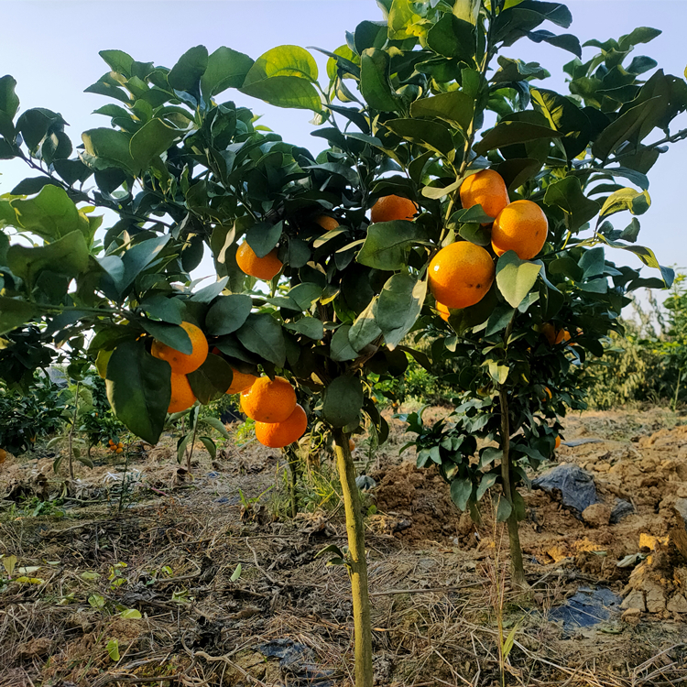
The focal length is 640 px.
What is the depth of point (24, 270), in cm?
59.9
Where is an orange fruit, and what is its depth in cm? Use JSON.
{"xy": [461, 275], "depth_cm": 66.5}
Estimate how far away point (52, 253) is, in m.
0.597
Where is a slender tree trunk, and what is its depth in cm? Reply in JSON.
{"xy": [509, 496], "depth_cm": 160.0}
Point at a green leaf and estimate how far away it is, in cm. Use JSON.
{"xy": [138, 389], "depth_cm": 66.6}
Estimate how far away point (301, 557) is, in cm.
200.5
